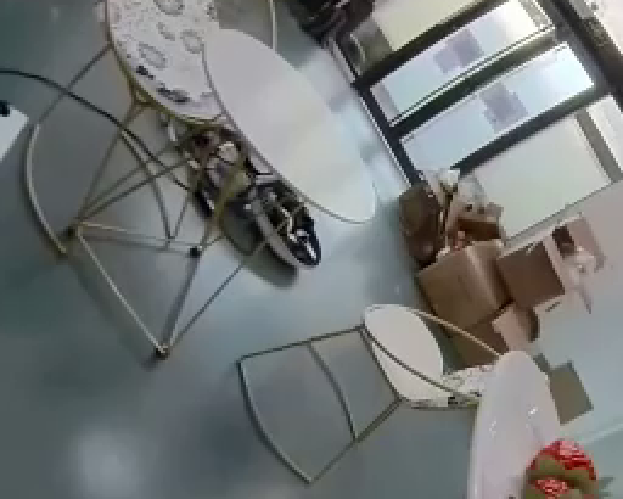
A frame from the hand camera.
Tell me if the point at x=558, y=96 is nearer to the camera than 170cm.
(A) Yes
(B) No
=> (B) No
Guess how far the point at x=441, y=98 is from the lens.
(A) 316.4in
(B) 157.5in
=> (B) 157.5in
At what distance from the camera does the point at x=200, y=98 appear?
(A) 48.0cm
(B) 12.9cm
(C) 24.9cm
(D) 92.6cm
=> (D) 92.6cm
